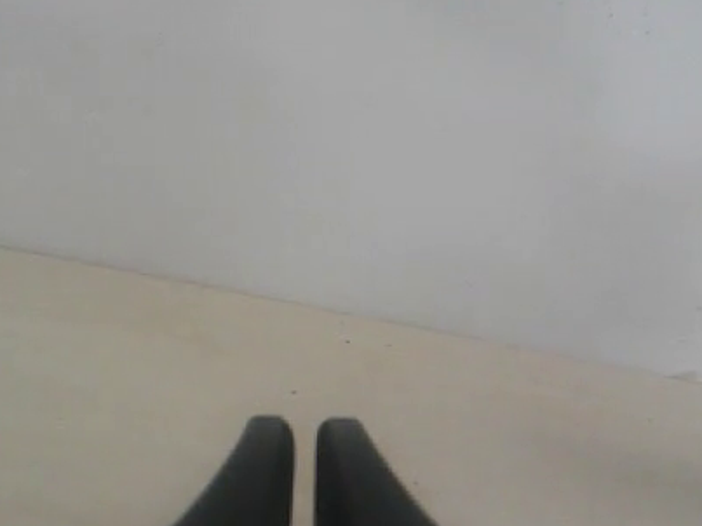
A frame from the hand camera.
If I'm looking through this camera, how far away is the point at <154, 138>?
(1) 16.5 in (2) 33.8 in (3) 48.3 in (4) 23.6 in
4
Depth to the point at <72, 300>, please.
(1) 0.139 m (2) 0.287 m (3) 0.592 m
3
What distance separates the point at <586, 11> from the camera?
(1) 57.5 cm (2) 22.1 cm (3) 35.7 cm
1
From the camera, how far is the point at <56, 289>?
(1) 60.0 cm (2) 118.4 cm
1
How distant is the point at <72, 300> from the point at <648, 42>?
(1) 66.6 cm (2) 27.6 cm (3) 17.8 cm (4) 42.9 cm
4
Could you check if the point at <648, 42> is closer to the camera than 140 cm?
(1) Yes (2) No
1
